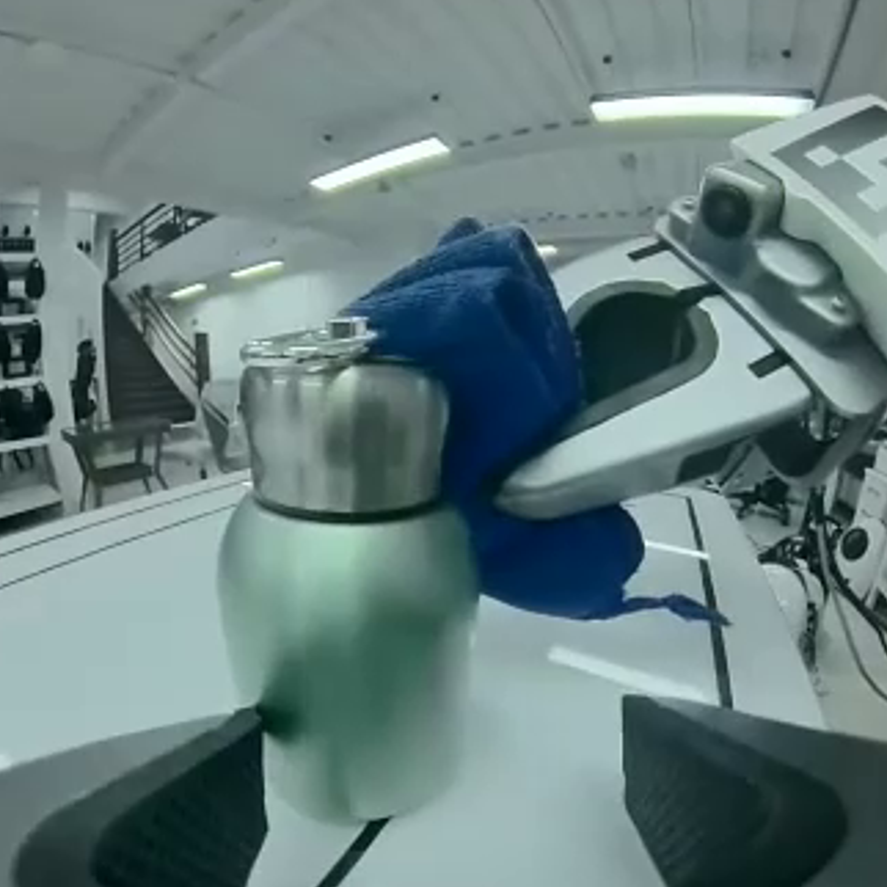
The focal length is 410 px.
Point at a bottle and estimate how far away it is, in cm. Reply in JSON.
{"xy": [348, 590], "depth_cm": 8.9}
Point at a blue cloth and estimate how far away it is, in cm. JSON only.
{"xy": [477, 312], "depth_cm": 10.2}
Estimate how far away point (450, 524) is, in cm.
10.3
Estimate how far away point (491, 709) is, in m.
0.16
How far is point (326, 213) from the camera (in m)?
4.04
